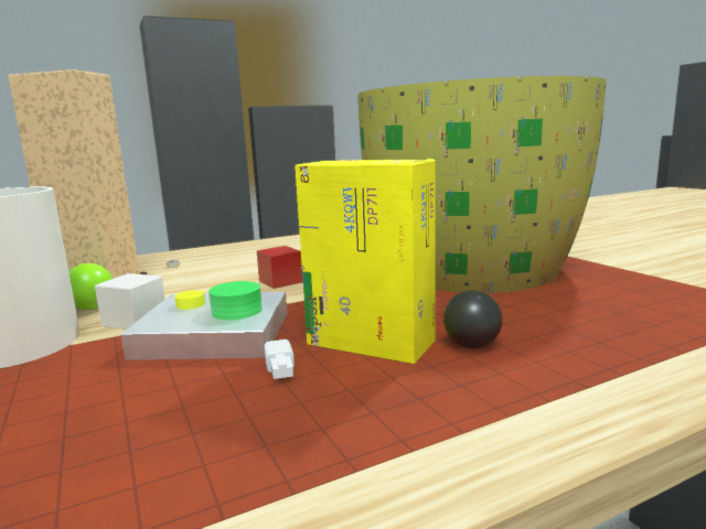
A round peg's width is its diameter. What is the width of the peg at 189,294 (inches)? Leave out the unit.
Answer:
0.9
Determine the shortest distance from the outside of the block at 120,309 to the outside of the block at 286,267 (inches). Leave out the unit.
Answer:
4.1
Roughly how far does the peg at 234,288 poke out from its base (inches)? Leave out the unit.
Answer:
0.7
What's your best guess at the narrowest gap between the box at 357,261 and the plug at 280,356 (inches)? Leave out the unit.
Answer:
0.9
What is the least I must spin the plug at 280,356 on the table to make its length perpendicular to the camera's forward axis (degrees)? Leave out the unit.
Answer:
76
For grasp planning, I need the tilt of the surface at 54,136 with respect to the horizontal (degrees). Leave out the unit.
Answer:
90
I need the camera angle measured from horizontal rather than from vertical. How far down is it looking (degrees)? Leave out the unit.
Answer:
14
